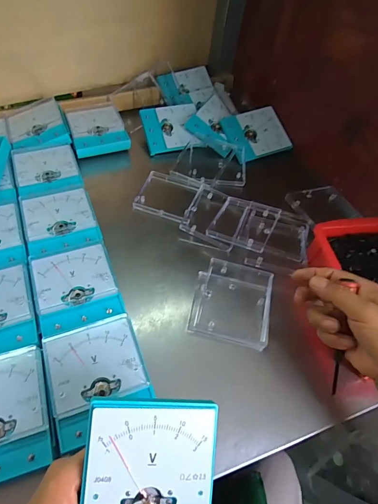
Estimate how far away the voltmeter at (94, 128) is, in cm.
59.6
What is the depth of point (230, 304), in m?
0.404
